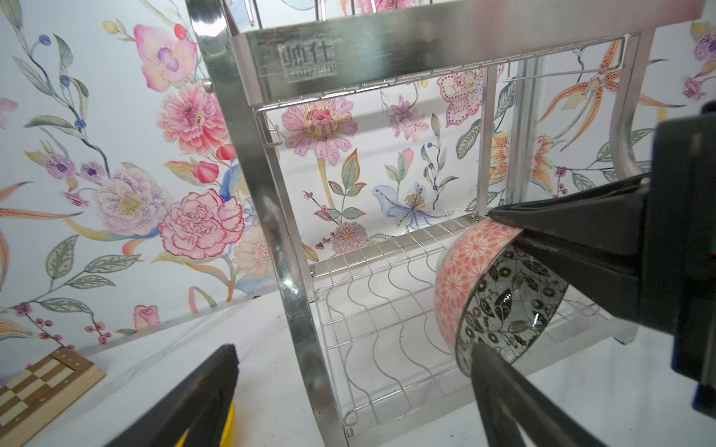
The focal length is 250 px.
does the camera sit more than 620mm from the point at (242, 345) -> No
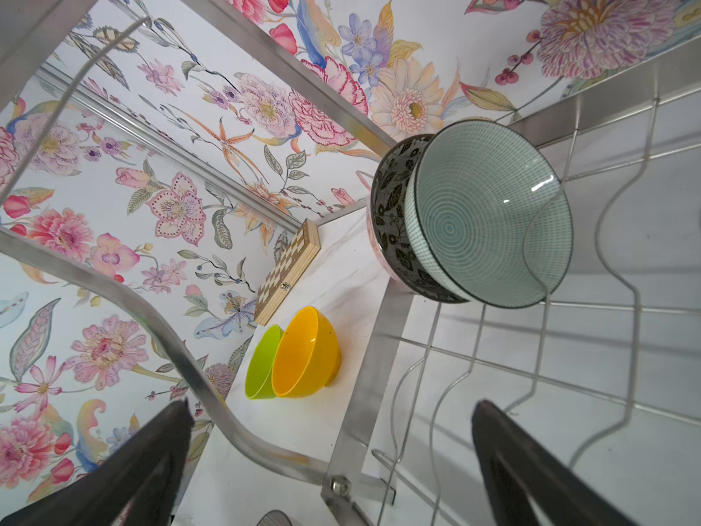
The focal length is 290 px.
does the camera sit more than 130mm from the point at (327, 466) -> Yes
